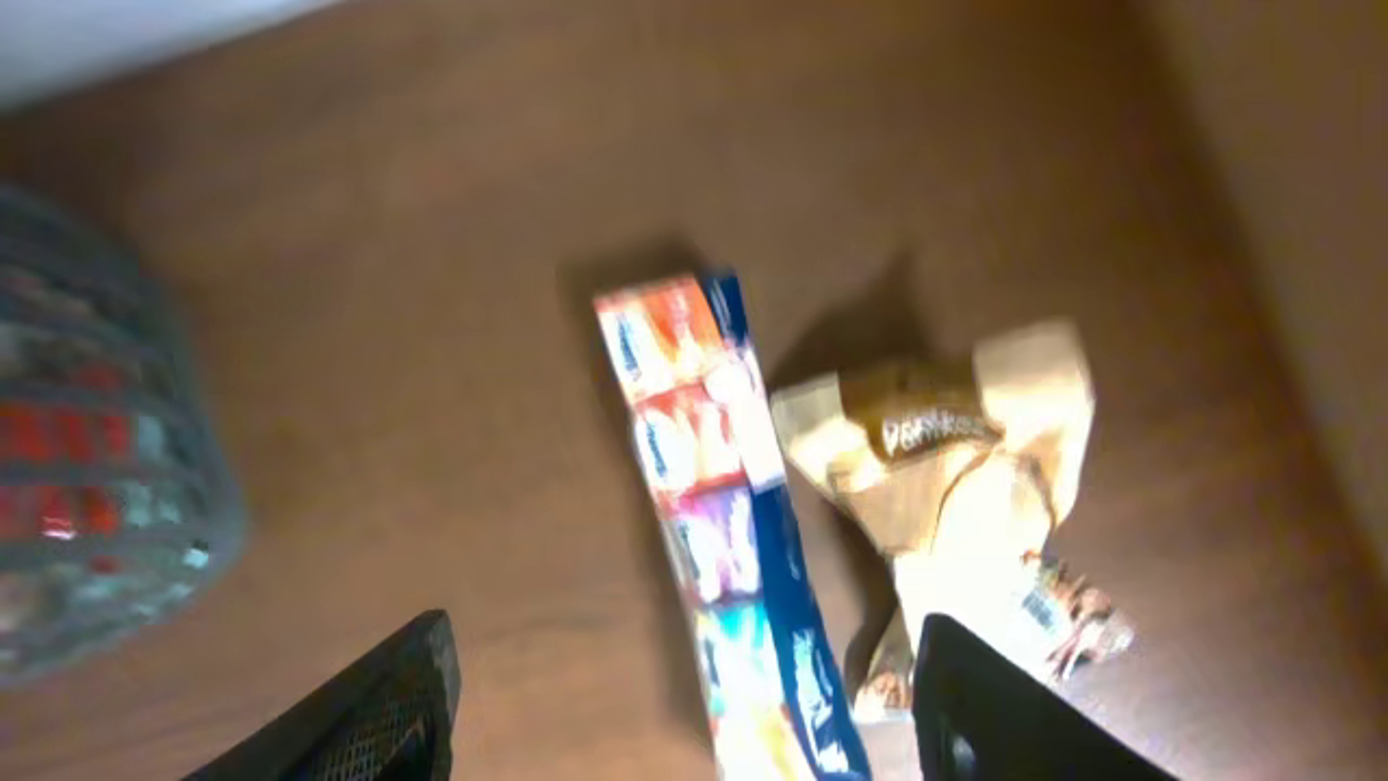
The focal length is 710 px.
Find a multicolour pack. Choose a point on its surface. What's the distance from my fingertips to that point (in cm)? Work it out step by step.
Where the fingertips would meet: pixel (686, 646), depth ≈ 9.5 cm
Multicolour pack: pixel (673, 324), depth ≈ 35.3 cm
Ahead = object depth - fingertip depth = 35.3 - 9.5 = 25.8 cm
Right of the fingertips ≈ -0.7 cm
Down from the fingertips ≈ -6.7 cm
Straight-line distance = sqrt(ahead^2 + right^2 + down^2) = sqrt(25.8^2 + (-0.7)^2 + (-6.7)^2) = 26.7 cm
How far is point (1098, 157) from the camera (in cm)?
41.8
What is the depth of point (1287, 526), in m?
0.395
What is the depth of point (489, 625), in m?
0.403
